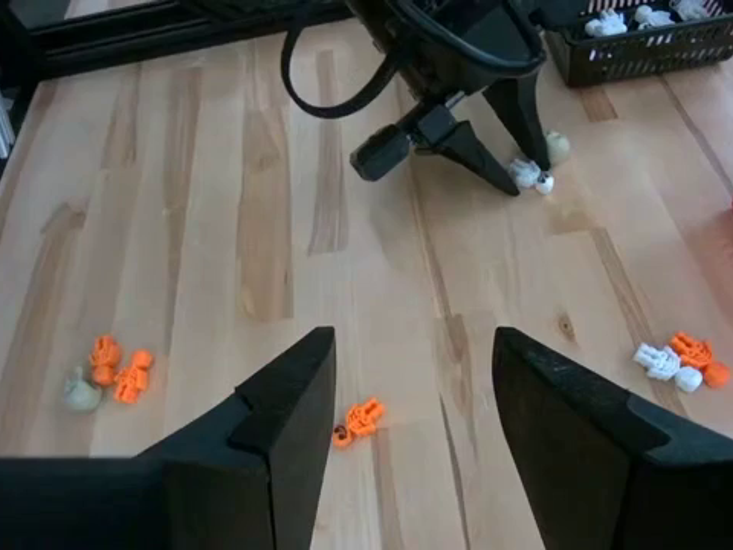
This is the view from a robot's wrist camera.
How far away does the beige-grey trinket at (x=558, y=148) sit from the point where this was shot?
0.356 metres
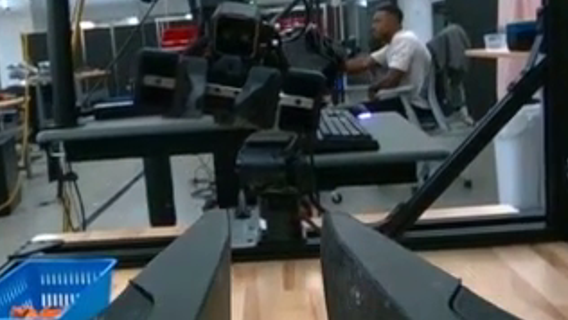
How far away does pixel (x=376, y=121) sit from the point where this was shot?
1.421 metres
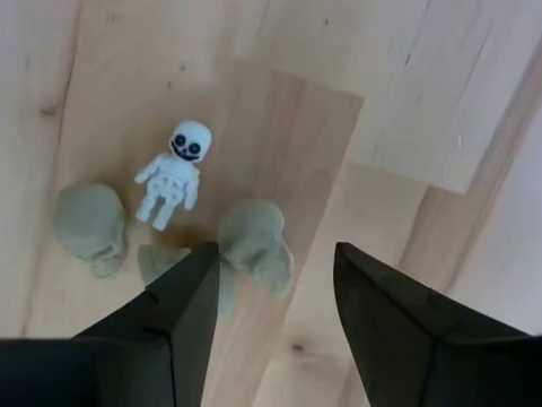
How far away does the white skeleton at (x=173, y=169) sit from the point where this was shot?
0.106 metres
